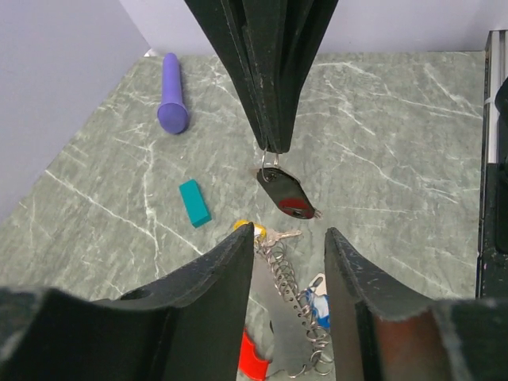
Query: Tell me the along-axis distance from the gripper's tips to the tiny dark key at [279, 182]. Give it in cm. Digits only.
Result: 2.7
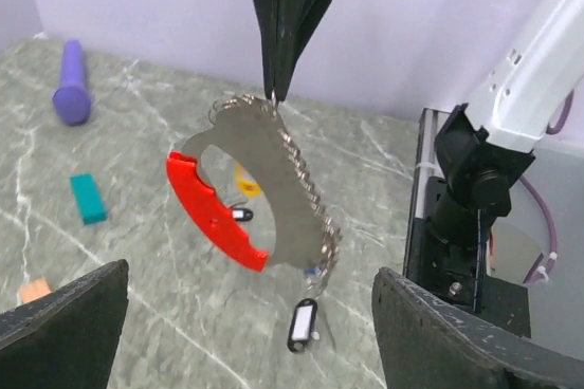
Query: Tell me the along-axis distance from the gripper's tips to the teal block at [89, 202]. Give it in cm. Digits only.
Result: 25.5
